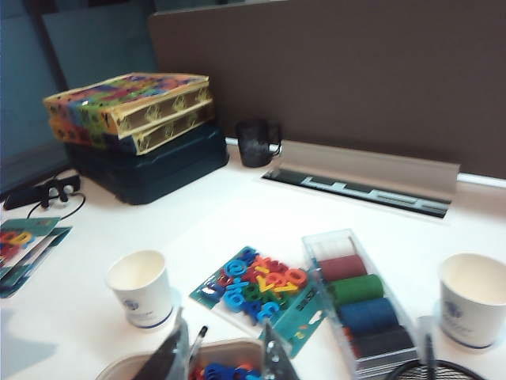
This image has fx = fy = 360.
Between the cup at (471, 277) and the pen at (195, 343), my fingertips are closest to the pen.
